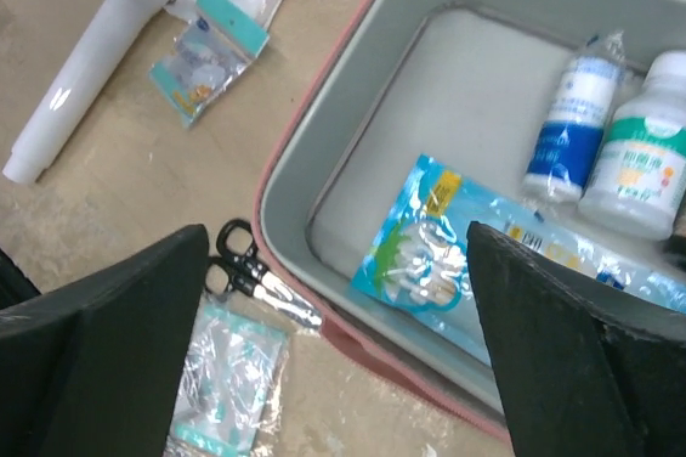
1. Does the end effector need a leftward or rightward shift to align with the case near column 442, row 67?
Right.
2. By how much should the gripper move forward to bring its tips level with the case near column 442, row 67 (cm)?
Roughly 18.7 cm.
